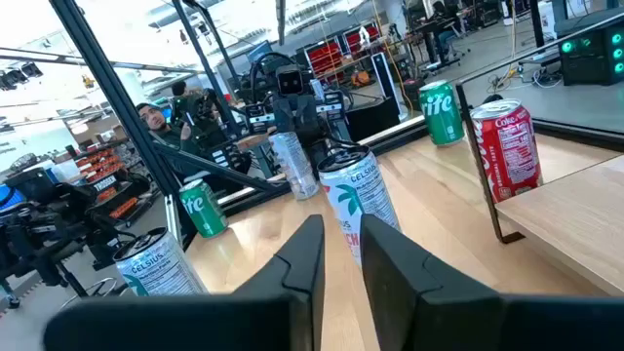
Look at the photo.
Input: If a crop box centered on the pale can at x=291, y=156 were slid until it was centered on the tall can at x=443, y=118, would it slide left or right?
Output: right
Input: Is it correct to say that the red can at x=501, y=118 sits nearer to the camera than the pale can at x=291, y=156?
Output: yes
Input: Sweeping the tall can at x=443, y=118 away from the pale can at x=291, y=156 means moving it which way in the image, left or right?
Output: right
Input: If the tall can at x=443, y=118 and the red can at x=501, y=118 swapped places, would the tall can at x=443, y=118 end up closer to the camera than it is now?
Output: yes
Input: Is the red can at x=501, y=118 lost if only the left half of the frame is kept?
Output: yes
